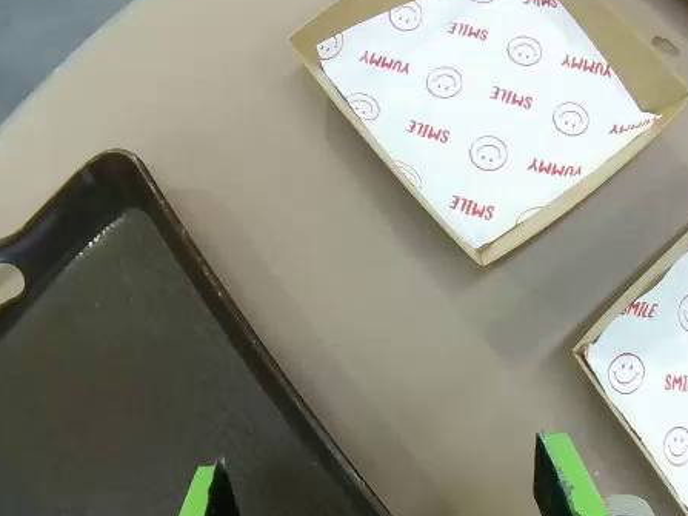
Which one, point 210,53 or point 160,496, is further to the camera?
point 210,53

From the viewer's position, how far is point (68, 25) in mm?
1091

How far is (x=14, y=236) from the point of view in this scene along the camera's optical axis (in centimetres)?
27.0

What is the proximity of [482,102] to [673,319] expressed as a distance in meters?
0.137

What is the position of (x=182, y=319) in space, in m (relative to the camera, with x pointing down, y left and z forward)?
(0.029, 0.078, 0.261)

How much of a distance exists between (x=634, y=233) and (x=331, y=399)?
15.9 centimetres

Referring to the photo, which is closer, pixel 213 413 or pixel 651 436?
pixel 651 436

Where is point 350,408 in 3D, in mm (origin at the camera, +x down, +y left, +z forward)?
(67, -2, 242)

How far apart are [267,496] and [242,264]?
0.360 feet

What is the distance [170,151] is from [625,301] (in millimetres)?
236

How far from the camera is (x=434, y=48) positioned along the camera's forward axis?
26.8 centimetres

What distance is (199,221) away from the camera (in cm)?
27.5

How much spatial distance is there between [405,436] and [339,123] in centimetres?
15.2

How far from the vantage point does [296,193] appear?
10.54 inches

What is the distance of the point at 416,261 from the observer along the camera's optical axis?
0.820ft

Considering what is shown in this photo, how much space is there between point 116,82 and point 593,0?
0.267 meters

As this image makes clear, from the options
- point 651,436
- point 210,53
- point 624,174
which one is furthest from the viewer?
point 210,53

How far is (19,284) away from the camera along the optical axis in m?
0.287

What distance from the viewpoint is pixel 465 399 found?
23.3 centimetres

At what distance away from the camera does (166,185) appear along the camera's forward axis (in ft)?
0.929

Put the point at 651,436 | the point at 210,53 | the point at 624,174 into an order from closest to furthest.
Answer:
the point at 651,436
the point at 624,174
the point at 210,53

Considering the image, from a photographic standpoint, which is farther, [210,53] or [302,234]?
[210,53]

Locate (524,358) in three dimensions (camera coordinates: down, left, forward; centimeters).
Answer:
(4.4, -7.8, 23.2)
